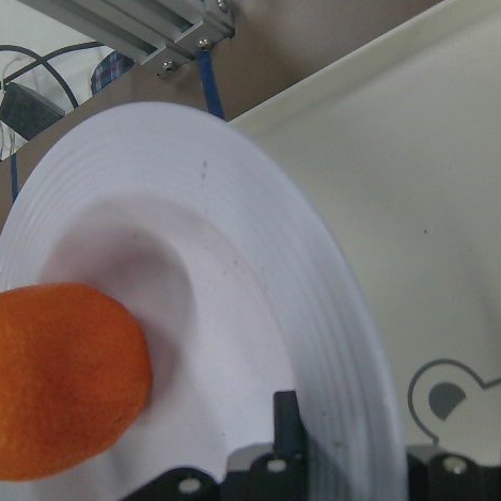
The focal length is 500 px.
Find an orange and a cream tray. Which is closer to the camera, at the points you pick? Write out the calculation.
Orange: pixel (38, 377), depth: about 16.2 cm
Cream tray: pixel (482, 179), depth: about 21.9 cm
Comparison: 16.2 < 21.9
Answer: orange
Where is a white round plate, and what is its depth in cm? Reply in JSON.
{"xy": [247, 235], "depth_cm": 14.0}
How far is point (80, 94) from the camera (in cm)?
51.1
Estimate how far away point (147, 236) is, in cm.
18.1
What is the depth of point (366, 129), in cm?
25.3
